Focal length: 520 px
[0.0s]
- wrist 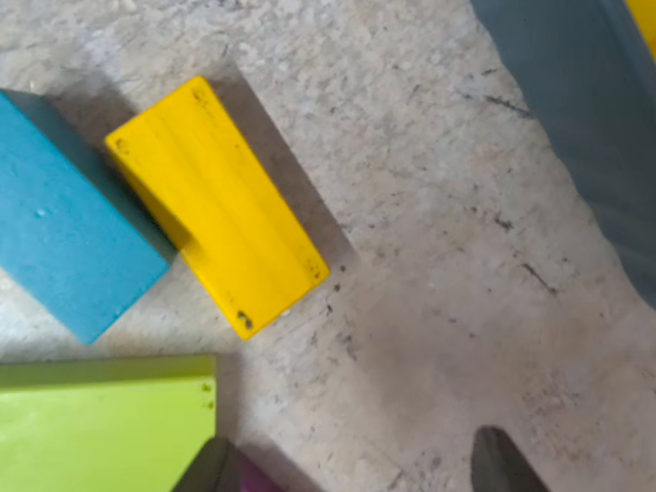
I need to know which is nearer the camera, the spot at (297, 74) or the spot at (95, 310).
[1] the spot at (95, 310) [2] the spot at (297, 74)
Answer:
1
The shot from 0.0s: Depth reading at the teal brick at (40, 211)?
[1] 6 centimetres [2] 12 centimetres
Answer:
2
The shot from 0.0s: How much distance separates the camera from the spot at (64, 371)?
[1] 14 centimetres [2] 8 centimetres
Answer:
1
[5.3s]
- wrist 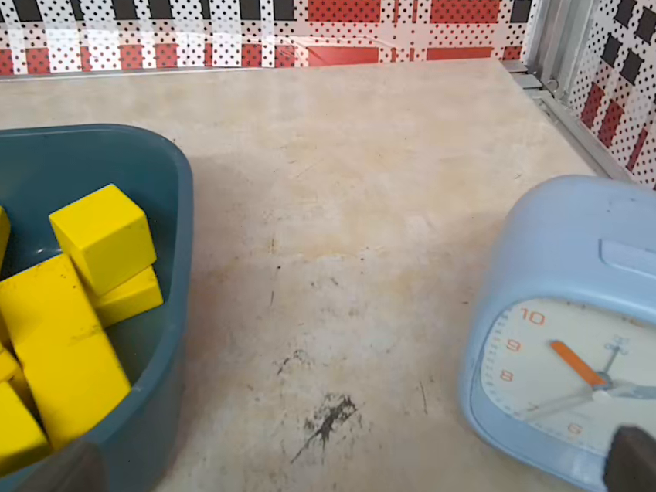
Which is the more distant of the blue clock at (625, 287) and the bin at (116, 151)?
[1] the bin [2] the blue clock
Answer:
1
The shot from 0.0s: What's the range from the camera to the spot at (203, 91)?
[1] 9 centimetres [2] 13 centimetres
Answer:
2
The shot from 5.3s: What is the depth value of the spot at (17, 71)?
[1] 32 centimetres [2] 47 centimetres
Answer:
2
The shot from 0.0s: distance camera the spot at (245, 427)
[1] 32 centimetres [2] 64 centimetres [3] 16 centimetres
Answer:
3
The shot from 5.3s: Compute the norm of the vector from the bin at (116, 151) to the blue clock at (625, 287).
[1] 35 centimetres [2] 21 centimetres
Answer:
2
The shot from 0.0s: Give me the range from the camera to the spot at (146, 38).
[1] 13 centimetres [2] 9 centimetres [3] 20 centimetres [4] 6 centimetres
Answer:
1
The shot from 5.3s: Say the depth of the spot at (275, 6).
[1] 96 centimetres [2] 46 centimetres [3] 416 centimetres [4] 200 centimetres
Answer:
2
